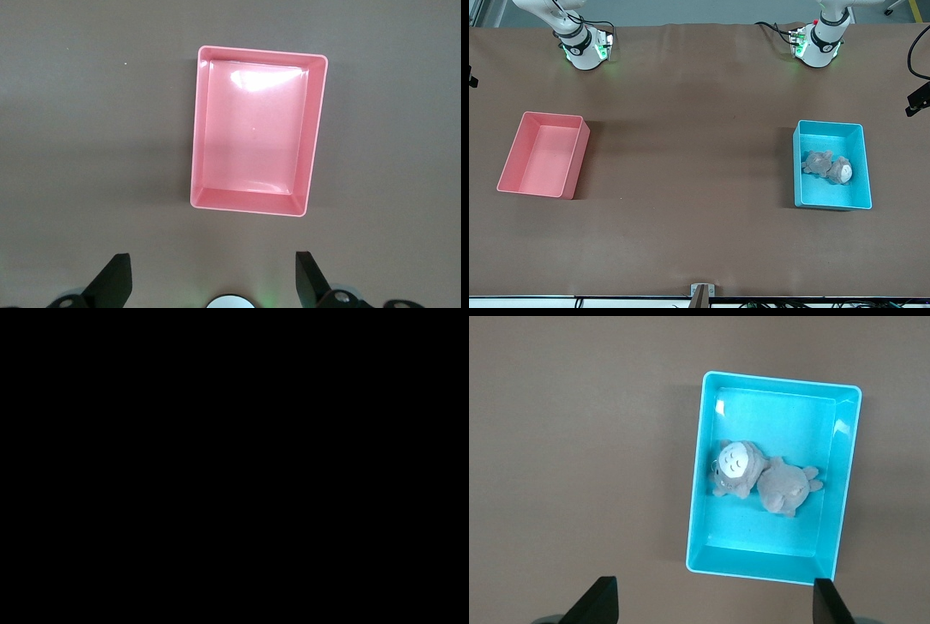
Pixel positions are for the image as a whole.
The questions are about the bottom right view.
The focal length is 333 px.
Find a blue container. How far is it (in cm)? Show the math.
Position in the image: (696, 518)
Edge pixels: (760, 579), (783, 379)
Size in pixels = √((783 − 760)² + (579 − 379)²) = 201 px
Real size ≈ 32.5 cm
Distance = focal length × real size ÷ size in pixels = 333 × 32.5 ÷ 201 = 53.8 cm
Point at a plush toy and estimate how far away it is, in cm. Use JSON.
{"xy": [760, 481], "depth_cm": 56.9}
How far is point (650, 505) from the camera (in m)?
0.634
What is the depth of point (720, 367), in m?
0.599
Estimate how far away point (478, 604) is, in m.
0.669
